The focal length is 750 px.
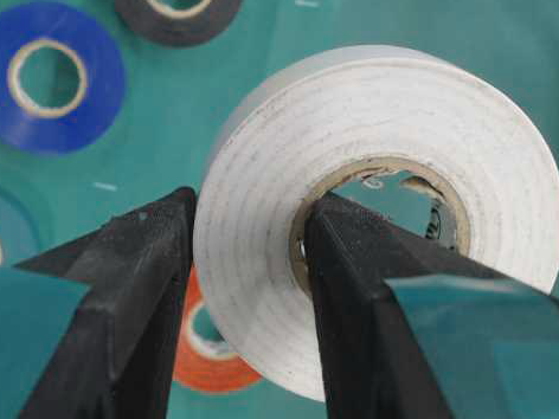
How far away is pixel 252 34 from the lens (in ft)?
1.323

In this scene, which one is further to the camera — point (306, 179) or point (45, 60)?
point (45, 60)

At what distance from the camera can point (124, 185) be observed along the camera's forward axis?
16.09 inches

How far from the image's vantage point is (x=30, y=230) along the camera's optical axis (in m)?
0.390

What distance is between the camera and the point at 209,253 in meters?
0.152

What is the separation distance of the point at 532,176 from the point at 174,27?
264mm

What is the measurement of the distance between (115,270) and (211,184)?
0.052 meters

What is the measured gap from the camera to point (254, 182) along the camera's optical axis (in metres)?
0.146

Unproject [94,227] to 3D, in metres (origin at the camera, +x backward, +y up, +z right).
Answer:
(-0.411, -0.010, -0.102)

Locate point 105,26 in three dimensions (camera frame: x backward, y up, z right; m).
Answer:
(-0.388, 0.096, -0.091)

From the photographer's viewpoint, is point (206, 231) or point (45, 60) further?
point (45, 60)

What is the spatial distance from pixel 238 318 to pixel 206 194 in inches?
1.11

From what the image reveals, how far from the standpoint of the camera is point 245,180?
146 mm

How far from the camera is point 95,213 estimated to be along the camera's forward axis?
1.343 ft

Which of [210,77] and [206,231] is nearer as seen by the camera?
[206,231]

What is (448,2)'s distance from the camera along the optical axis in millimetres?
426

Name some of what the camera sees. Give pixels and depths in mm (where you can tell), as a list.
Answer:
- tape (379, 206)
- orange roll (205, 345): 430 mm

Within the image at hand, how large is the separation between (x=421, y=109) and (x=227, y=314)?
2.23 inches
